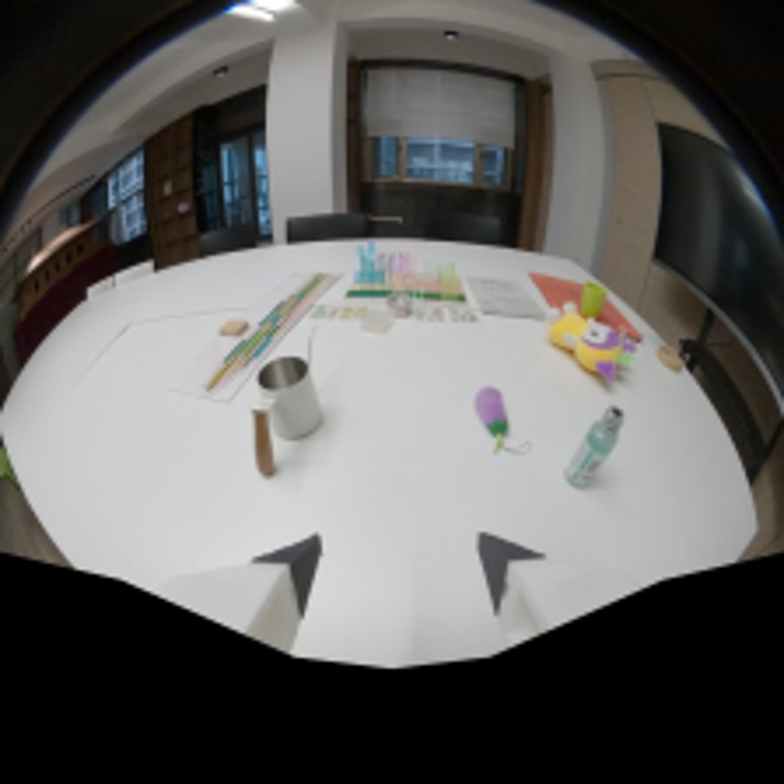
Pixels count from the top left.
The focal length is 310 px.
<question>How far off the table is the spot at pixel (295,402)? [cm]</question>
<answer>Its height is 5.8 centimeters.</answer>
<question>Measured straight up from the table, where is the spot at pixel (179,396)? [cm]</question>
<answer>Its height is 0.0 centimeters.</answer>
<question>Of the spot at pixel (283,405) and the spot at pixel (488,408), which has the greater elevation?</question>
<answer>The spot at pixel (283,405) is higher.</answer>
